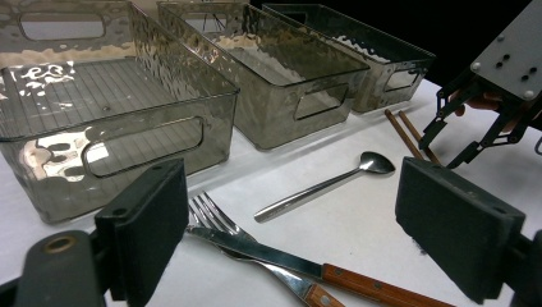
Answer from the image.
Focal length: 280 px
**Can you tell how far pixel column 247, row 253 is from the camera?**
19.0 cm.

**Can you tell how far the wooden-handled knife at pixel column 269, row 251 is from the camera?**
19.4 cm.

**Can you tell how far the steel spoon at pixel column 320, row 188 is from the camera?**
26.4 cm.

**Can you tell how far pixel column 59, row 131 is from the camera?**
15.4 cm.

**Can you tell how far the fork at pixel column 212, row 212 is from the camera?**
22.1 cm.

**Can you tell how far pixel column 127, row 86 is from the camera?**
33.9 cm.

